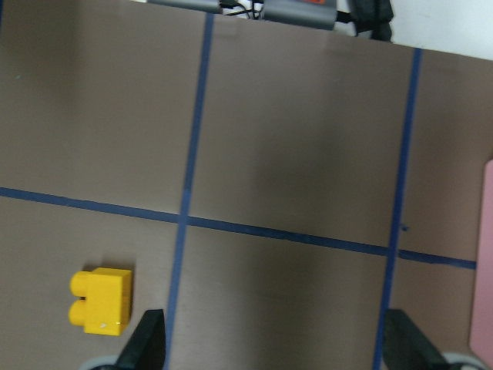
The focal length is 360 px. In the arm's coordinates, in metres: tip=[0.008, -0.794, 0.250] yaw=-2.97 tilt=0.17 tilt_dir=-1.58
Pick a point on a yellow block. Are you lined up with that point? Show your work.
Yellow block: at (102, 311)
Where the gripper would land: (255, 249)
Error right in the image: about -0.163 m
Error up in the image: about -0.058 m
Image right, in the arm's axes = (cos(yaw), sin(yaw)) = (cos(-2.97), sin(-2.97)) = (-0.985, -0.171)
Image up, in the arm's axes = (-sin(yaw), cos(yaw)) = (0.171, -0.985)
Move = error right * image right + error up * image up = -0.163 * (-0.985, -0.171) + (-0.058) * (0.171, -0.985) = (0.151, 0.085) m
New position = tip + move = (0.008, -0.794) + (0.151, 0.085) = (0.159, -0.709) m
Length of the move = sqrt(0.151^2 + 0.085^2) = 0.173 m
Lined up (within 0.02 m)? 0.173 >= 0.02, so no
